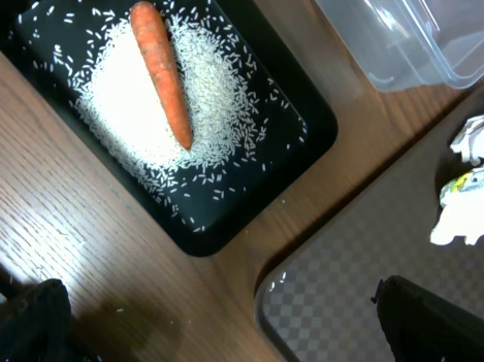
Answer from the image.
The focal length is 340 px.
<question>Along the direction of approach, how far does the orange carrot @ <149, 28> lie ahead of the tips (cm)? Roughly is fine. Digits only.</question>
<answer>23</answer>
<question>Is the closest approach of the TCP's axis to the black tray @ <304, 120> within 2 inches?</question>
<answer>No.</answer>
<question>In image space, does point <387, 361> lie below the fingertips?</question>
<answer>Yes.</answer>
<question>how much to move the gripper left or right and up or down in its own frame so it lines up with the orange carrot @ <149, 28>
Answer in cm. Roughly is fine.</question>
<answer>6 to the left, 6 up</answer>
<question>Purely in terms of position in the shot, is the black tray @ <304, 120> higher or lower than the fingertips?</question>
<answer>Higher.</answer>
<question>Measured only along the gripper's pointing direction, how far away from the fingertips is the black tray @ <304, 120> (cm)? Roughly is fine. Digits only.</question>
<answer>26</answer>
